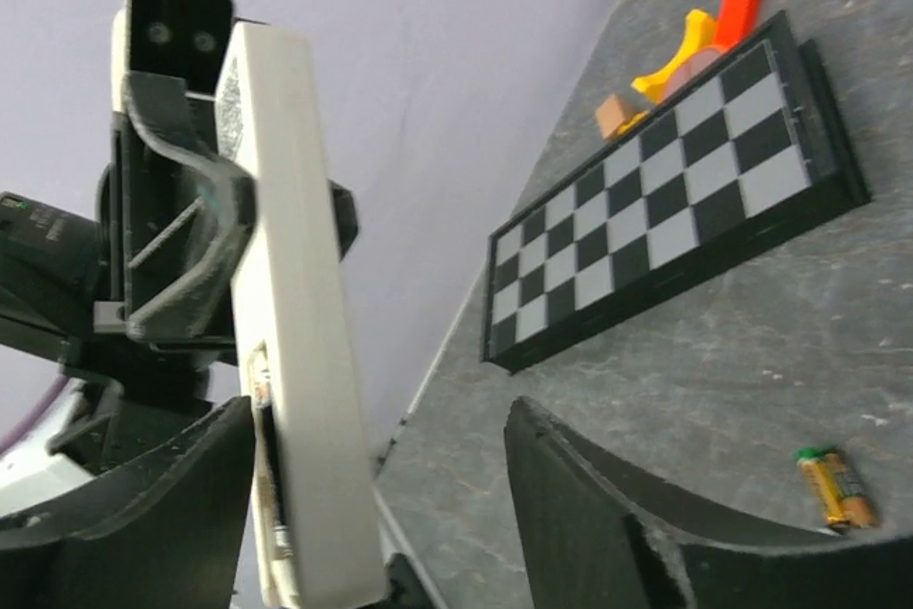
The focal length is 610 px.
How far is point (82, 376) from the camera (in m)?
0.306
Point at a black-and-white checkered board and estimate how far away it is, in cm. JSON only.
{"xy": [710, 164], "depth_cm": 41.8}
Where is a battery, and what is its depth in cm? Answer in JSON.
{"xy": [854, 501], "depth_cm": 29.2}
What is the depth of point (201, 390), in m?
0.339
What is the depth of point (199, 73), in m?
0.257
